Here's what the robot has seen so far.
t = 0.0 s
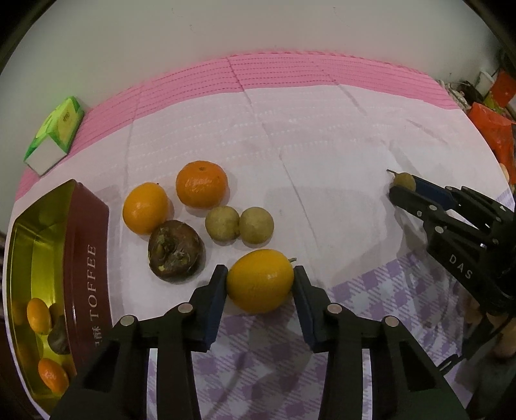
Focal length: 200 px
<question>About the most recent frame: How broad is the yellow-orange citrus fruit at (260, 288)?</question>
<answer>About 3.7 centimeters</answer>
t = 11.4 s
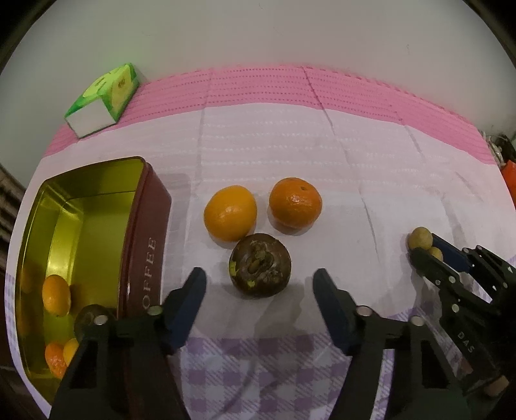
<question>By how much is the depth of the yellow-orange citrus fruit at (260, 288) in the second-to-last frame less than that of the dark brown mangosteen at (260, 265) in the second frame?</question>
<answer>2.0 centimeters</answer>
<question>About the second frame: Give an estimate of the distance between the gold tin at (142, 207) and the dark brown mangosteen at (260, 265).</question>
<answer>About 8.4 centimeters</answer>
